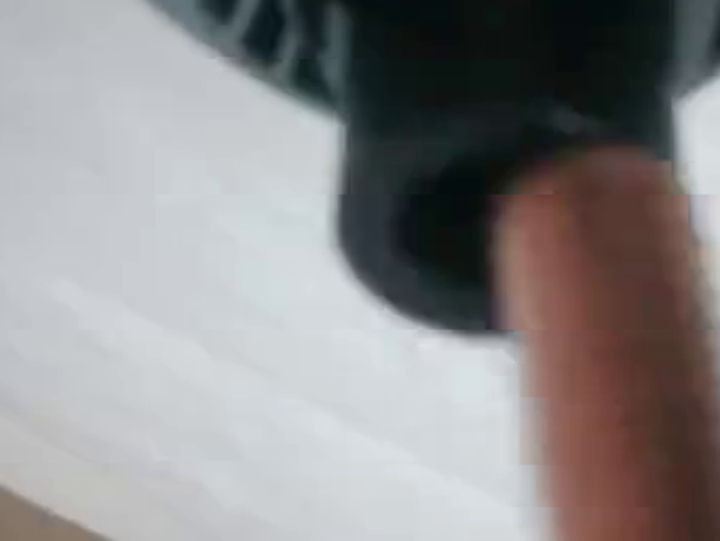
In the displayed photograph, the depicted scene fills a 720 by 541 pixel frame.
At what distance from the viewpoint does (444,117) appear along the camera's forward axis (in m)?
0.072

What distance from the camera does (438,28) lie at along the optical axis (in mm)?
75

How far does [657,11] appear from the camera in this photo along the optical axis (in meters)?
0.078

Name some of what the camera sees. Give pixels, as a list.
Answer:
- black sleeve (440,208)

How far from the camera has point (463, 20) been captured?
7.4 cm
